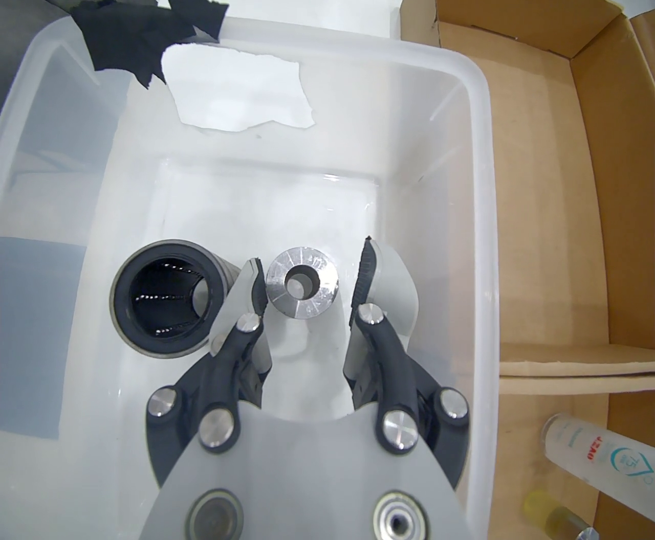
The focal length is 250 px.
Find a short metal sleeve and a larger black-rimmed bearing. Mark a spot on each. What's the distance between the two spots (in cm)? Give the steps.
Short metal sleeve: pixel (320, 289), depth ≈ 12.8 cm
Larger black-rimmed bearing: pixel (162, 302), depth ≈ 12.5 cm
Difference across the image ≈ 8.2 cm
Depth difference = 12.8 - 12.5 = 0.3 cm
Total distance = √(difference across the image² + depth difference²) = √(8.2² + 0.3²) = 8.2 cm
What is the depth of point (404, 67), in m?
0.104
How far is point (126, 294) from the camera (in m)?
0.103
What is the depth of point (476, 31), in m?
0.227
